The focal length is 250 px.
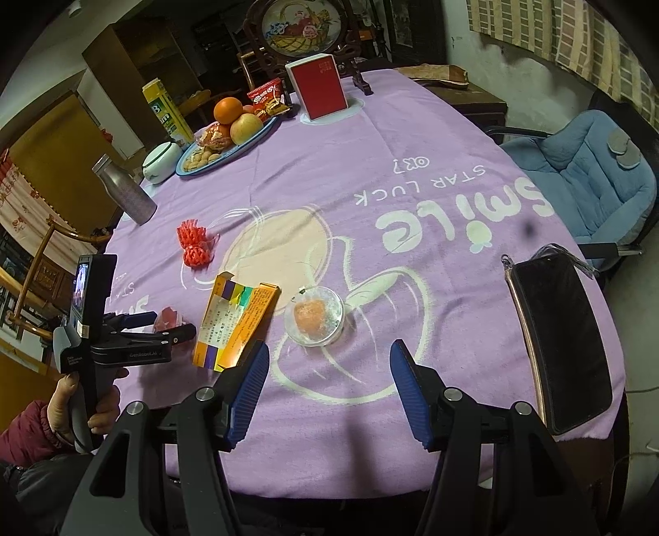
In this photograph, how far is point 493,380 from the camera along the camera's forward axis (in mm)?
167

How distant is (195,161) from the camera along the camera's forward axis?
1.648ft

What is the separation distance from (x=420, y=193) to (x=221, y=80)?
3.801 m

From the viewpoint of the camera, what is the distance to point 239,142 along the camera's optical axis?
0.483 meters

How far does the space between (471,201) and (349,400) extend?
25.7cm

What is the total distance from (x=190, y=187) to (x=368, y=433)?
0.567 m

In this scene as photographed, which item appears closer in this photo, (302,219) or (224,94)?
(302,219)

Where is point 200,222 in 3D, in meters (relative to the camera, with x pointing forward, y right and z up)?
(0.391, -0.227, 0.101)

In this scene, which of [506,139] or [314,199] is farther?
[506,139]

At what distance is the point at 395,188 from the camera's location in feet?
0.994

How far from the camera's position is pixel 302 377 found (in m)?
0.216

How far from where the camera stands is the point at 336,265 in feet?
0.881

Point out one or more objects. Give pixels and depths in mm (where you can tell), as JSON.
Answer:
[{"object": "phone", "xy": [560, 346]}, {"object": "white bowl", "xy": [163, 159], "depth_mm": 533}, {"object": "fruit tray", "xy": [227, 140], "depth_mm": 496}, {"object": "metal flask", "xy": [124, 190], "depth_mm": 406}, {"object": "blue padded chair", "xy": [585, 173]}, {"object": "red box", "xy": [321, 87], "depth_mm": 423}]

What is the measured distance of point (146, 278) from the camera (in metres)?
0.361

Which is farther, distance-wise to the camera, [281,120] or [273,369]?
[281,120]

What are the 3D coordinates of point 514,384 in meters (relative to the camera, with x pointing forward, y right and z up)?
(0.158, 0.153, -0.086)

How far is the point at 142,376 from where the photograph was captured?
0.264 metres

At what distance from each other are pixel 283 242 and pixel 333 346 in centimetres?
14.8
